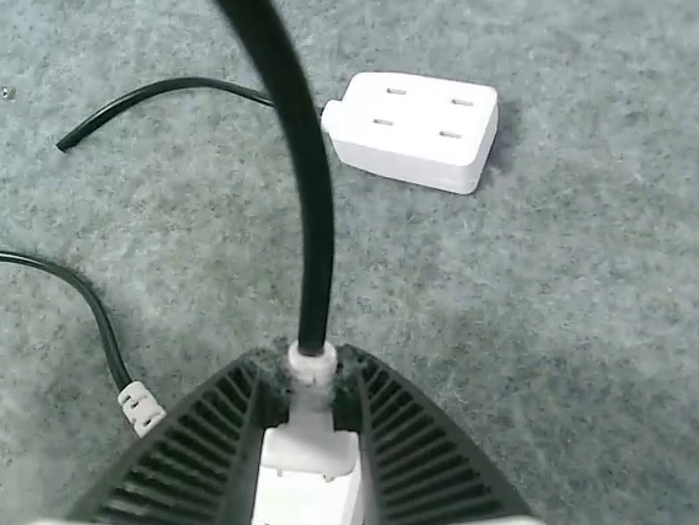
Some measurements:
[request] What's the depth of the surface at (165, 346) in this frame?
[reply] 20.7 centimeters
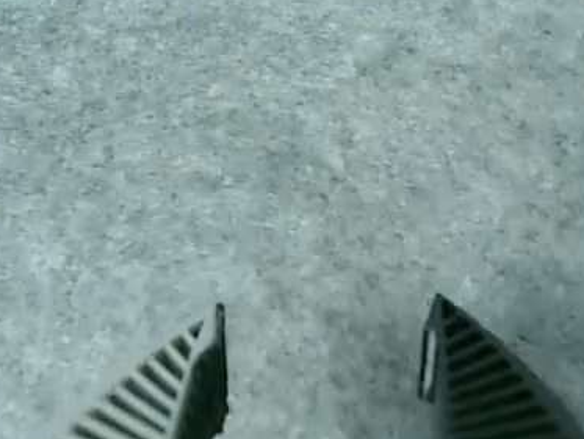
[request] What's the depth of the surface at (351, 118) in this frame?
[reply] 17.0 centimeters
